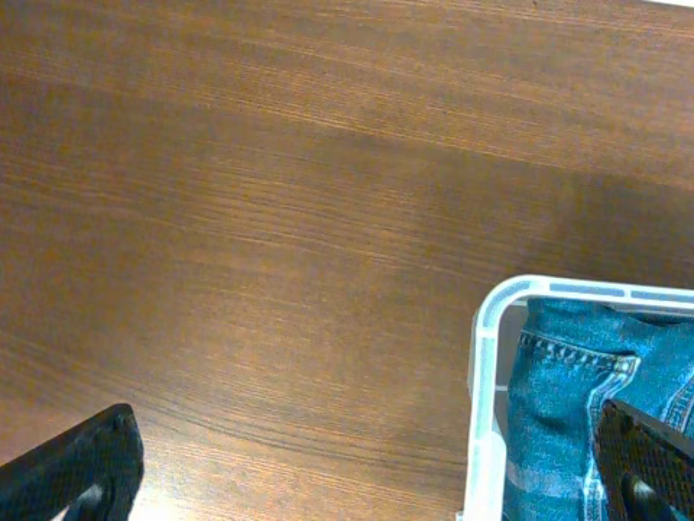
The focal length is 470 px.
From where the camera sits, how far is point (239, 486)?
391mm

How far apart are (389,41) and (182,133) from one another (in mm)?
194

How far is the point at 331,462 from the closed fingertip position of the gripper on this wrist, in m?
0.318

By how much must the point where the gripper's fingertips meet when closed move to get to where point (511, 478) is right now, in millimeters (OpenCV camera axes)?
(94, 97, 180)

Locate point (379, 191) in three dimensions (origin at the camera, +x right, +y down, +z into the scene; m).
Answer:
(0.027, -0.057, 0.390)

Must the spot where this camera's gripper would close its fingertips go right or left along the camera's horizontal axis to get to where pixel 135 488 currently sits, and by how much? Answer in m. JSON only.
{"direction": "left", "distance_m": 0.047}

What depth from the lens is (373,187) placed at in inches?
15.39

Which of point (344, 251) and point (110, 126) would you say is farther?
point (110, 126)

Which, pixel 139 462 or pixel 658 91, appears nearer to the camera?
pixel 139 462

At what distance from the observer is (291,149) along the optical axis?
40.0cm

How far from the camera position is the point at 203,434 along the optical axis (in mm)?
396

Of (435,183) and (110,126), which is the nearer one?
(435,183)

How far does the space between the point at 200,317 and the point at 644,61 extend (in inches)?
16.76

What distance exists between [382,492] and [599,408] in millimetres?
193

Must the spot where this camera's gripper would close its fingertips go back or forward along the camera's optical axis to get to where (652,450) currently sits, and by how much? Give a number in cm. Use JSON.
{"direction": "back", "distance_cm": 2.2}

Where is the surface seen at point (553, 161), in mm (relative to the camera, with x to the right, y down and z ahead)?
(169, -81, 376)

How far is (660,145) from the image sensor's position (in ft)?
1.205

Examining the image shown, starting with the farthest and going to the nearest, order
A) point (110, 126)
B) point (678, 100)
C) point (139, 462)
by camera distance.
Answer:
1. point (110, 126)
2. point (678, 100)
3. point (139, 462)

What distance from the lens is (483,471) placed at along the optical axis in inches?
10.04

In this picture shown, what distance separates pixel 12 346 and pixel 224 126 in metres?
0.265

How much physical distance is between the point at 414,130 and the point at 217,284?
209 millimetres

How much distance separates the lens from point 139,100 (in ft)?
1.366

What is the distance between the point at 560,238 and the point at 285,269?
22.7 centimetres

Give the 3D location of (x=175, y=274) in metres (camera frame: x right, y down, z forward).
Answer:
(-0.145, 0.012, 0.405)

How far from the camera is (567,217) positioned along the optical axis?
373 millimetres

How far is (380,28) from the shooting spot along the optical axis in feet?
1.303

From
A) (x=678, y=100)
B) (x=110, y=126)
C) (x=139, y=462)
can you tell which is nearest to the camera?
(x=139, y=462)
